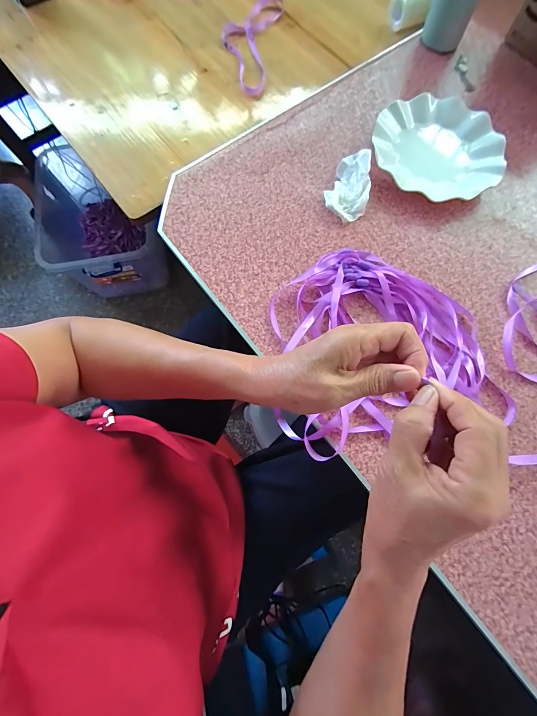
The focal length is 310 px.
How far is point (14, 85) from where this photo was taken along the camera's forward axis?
0.958 meters

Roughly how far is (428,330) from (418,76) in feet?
1.448

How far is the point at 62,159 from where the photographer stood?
1.149 metres

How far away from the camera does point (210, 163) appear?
1.488 feet

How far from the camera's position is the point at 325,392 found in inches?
8.66

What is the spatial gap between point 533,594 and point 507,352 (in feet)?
0.839

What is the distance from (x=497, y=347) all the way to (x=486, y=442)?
0.836 ft

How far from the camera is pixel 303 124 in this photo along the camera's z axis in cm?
46.0

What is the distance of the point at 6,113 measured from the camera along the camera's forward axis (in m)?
1.064

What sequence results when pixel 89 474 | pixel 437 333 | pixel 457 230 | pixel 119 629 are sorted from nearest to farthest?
pixel 119 629 < pixel 89 474 < pixel 437 333 < pixel 457 230

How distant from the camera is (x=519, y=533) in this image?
31.6 centimetres

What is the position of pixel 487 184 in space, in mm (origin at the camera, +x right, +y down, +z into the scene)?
(304, -239, 398)

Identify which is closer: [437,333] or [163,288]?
[437,333]

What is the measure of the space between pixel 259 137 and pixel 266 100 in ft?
0.694

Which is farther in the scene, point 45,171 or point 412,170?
point 45,171

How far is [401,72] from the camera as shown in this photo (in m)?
0.482

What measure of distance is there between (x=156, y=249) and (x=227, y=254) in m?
0.828

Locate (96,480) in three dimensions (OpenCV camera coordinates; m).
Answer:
(-0.120, 0.086, 0.236)

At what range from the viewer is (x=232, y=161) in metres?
0.454

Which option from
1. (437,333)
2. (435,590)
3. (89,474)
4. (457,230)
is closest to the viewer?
(89,474)

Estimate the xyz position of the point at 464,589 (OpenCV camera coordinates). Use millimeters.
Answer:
(201, 233, 307)

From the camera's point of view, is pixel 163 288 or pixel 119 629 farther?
pixel 163 288

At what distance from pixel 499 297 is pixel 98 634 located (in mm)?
500
